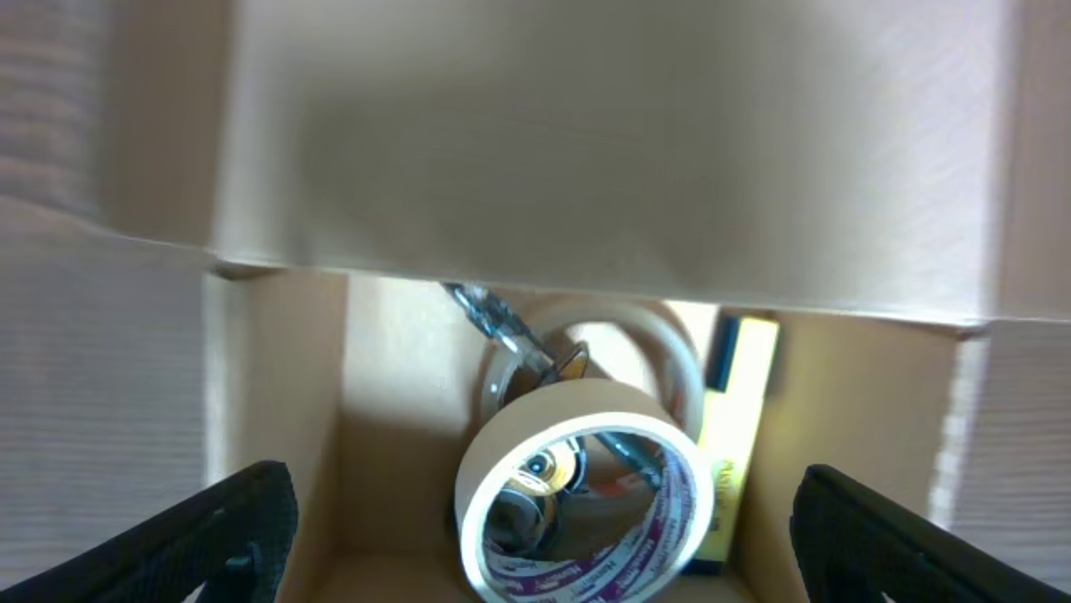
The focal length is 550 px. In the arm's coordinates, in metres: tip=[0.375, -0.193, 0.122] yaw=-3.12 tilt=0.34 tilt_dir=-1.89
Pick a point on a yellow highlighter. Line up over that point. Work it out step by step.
Yellow highlighter: pixel (738, 376)
Where the gripper would land: (501, 347)
Offset right in the picture ≈ 0.098 m
Offset up in the picture ≈ -0.013 m
Picture right, in the arm's axes = (cos(yaw), sin(yaw)) = (cos(-3.12), sin(-3.12)) = (-1.000, -0.022)
Picture up, in the arm's axes = (-sin(yaw), cos(yaw)) = (0.022, -1.000)
Move = offset right × picture right + offset up × picture up = 0.098 × (-1.000, -0.022) + (-0.013) × (0.022, -1.000) = (-0.098, 0.011) m
Goal = tip + move = (0.375, -0.193) + (-0.098, 0.011) = (0.277, -0.182) m
Length of the move = √((-0.098)² + 0.011²) = 0.099 m
Lined up before the move (within 0.02 m)? 0.099 ≥ 0.02, so no
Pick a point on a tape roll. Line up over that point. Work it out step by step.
Tape roll: pixel (571, 409)
Where the gripper would land: (501, 347)
Offset right in the picture ≈ 0.021 m
Offset up in the picture ≈ -0.011 m
Picture right, in the arm's axes = (cos(yaw), sin(yaw)) = (cos(-3.12), sin(-3.12)) = (-1.000, -0.022)
Picture up, in the arm's axes = (-sin(yaw), cos(yaw)) = (0.022, -1.000)
Move = offset right × picture right + offset up × picture up = 0.021 × (-1.000, -0.022) + (-0.011) × (0.022, -1.000) = (-0.021, 0.011) m
Goal = tip + move = (0.375, -0.193) + (-0.021, 0.011) = (0.354, -0.182) m
Length of the move = √((-0.021)² + 0.011²) = 0.024 m
Lined up before the move (within 0.02 m)? 0.024 ≥ 0.02, so no
